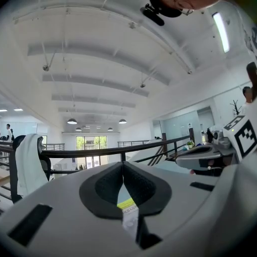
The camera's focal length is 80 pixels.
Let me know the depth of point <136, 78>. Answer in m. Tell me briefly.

Point <136, 78> sits about 3.15 m away.

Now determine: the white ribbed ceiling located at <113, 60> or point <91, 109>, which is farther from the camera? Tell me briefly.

I'd go with point <91, 109>.

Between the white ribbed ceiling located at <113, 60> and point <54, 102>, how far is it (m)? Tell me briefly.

Best guess: 4.20 m.

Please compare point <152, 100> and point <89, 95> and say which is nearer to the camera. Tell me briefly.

Point <89, 95> is nearer.

